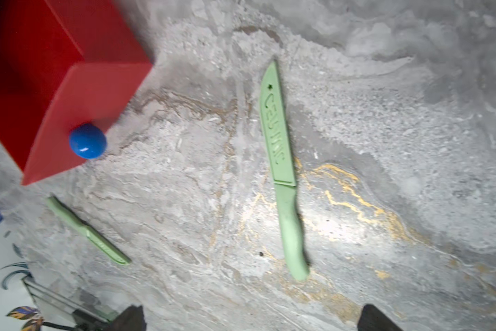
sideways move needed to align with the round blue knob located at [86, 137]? left: 6.1 inches
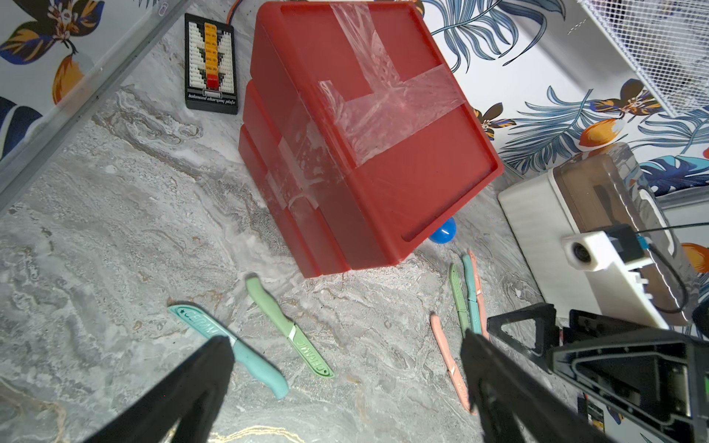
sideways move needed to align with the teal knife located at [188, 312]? left: 7.3 inches
